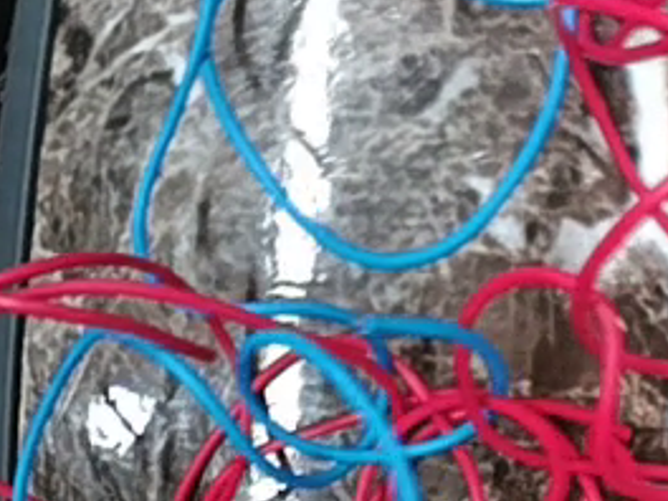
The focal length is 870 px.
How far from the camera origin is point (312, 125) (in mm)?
129

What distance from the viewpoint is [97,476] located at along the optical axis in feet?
0.449

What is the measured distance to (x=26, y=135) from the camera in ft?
0.468

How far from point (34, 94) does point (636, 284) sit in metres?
0.103

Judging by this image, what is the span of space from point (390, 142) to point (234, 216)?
0.026 metres

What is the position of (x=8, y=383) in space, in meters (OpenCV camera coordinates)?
(-0.056, 0.023, 0.142)

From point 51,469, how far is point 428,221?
0.248 feet

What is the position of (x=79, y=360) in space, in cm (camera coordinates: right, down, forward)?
(-4.2, 1.8, 13.8)

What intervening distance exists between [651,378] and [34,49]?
114 millimetres

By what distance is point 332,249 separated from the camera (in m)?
0.126

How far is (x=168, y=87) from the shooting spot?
0.136m

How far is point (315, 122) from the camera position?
12.9 cm

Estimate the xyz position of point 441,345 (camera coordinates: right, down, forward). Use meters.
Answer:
(0.015, 0.013, 0.123)

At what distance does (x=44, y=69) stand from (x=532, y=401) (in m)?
0.097

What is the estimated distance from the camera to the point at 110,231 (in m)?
0.138

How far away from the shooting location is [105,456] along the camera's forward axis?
0.137 m

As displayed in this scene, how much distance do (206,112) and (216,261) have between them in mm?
23

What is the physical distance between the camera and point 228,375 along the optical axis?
13.0cm
